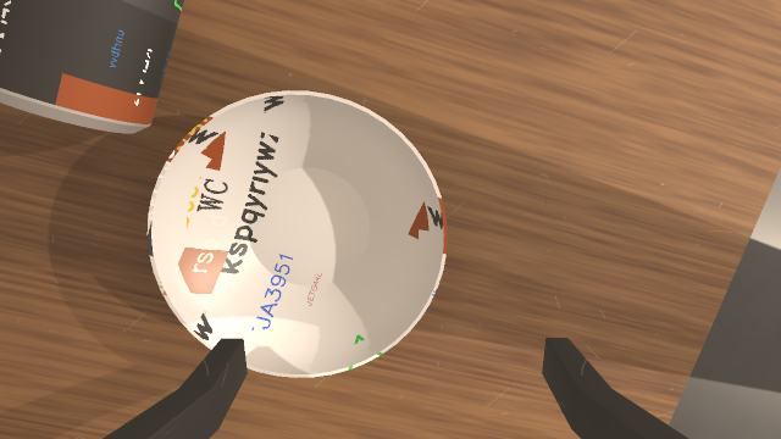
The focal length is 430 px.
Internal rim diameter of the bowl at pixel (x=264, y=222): 110 millimetres
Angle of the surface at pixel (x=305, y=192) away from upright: 90°
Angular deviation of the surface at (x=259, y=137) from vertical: 49°
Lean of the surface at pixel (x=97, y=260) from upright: 90°
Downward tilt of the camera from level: 78°
